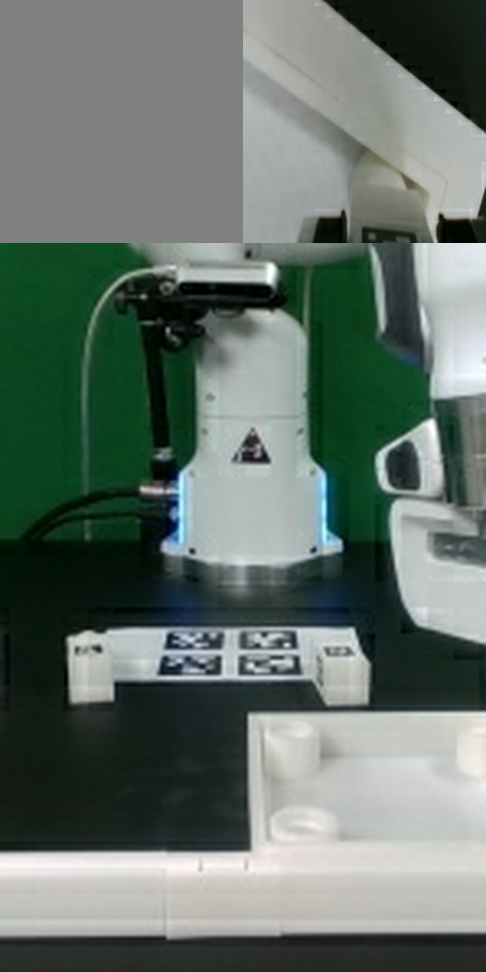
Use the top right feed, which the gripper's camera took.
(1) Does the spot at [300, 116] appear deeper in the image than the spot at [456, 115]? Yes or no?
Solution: yes
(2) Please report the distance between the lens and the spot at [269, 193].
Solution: 14.3 centimetres
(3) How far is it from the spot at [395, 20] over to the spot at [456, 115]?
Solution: 4.6 centimetres
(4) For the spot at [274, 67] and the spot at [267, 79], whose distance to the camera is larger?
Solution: the spot at [267, 79]
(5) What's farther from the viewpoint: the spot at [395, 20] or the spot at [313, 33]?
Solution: the spot at [395, 20]
